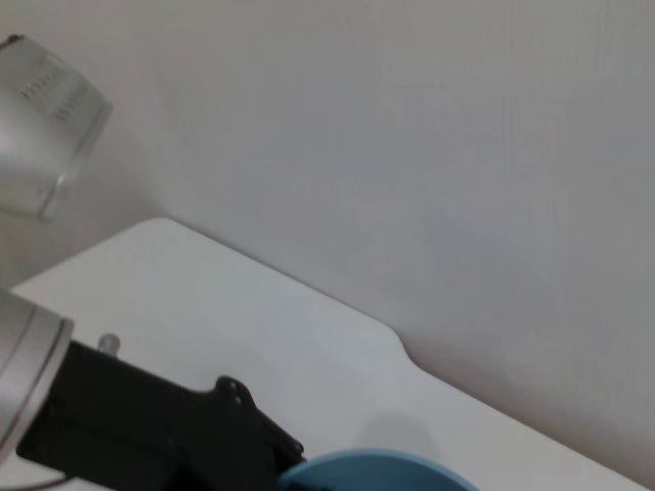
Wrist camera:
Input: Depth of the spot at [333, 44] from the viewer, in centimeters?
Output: About 42.0 centimeters
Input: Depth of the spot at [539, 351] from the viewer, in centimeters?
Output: About 44.4 centimeters
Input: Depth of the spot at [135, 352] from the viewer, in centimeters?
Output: About 54.0 centimeters
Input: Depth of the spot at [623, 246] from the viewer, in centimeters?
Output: About 35.5 centimeters
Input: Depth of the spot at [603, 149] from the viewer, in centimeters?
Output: About 33.4 centimeters
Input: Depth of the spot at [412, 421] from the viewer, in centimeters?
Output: About 44.4 centimeters
